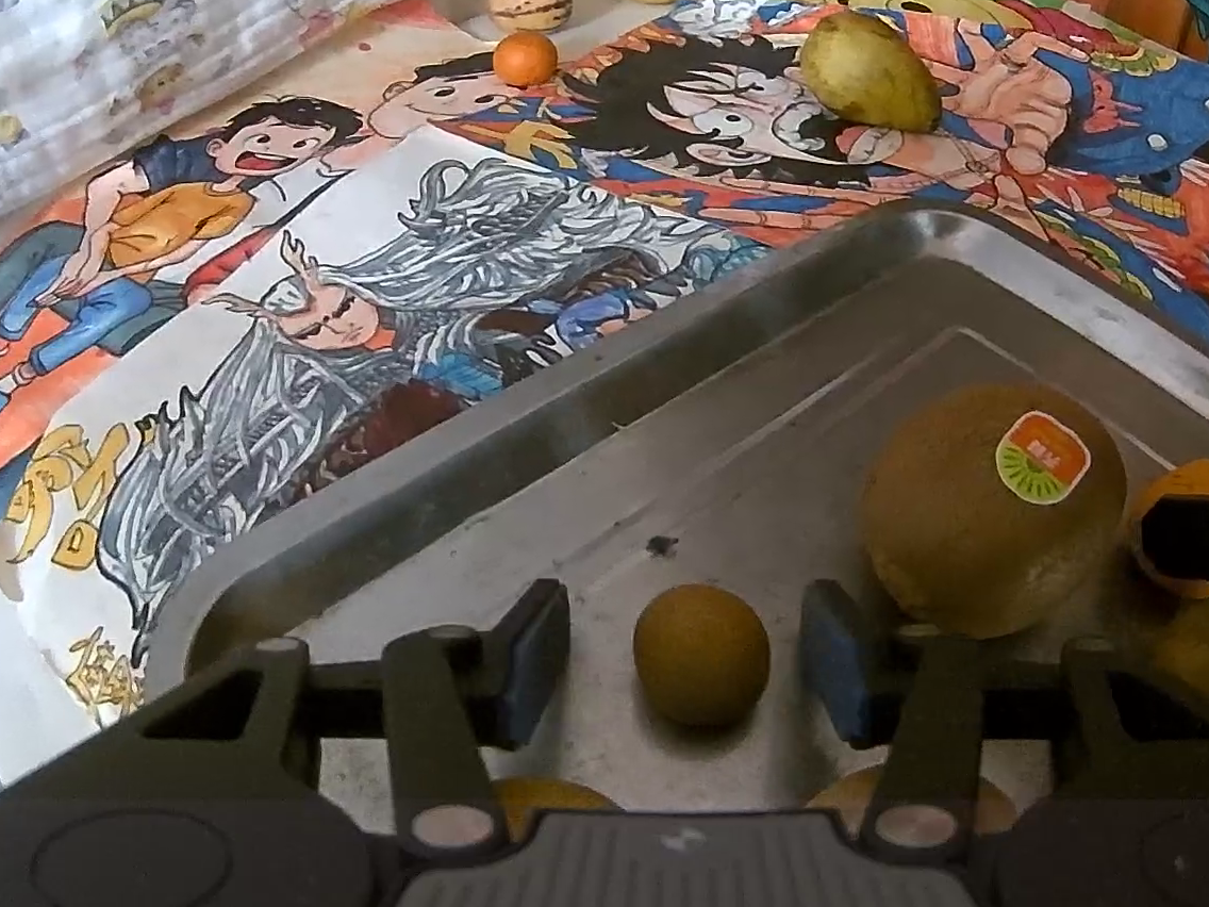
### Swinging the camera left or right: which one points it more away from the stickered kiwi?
left

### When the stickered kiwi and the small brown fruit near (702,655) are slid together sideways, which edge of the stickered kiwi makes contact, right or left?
left

